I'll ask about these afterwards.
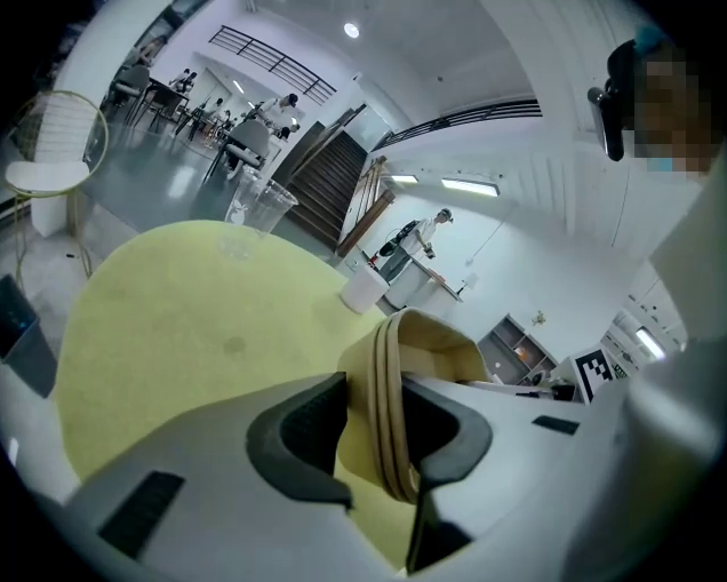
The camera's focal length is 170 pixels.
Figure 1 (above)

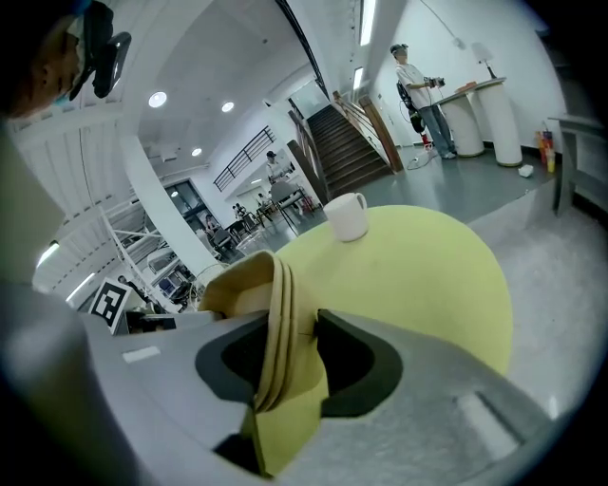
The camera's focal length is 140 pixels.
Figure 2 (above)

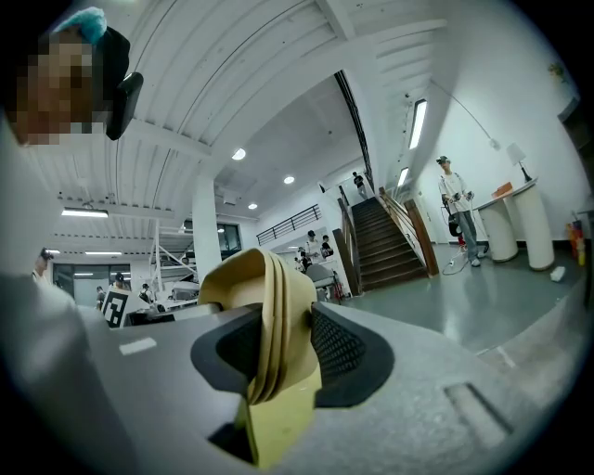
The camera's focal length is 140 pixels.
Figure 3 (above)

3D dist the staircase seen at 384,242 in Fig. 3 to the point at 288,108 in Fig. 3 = 4.70 metres
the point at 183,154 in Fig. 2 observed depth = 4.70 metres
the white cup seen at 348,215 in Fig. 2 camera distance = 0.30 metres
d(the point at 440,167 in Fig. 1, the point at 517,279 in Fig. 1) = 2.44 metres
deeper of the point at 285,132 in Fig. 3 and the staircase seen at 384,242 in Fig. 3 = The point at 285,132 in Fig. 3
